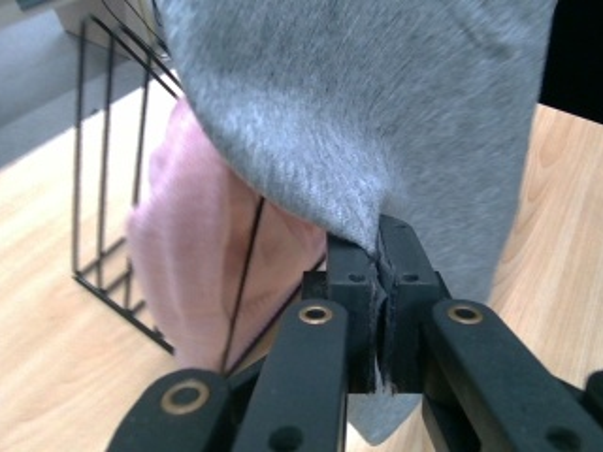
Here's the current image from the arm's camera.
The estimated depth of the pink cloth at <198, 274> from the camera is 19.9 cm.
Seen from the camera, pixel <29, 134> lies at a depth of 138.1 cm.
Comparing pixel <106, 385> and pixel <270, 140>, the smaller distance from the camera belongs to pixel <270, 140>.
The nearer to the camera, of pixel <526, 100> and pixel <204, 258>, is pixel <526, 100>.
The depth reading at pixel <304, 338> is 6.5 cm.
